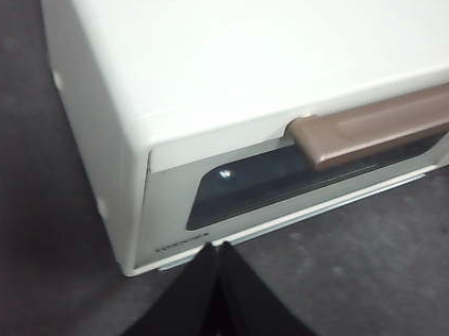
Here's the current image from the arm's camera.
- fingertips to the handle at <349, 135>: 13.7 cm
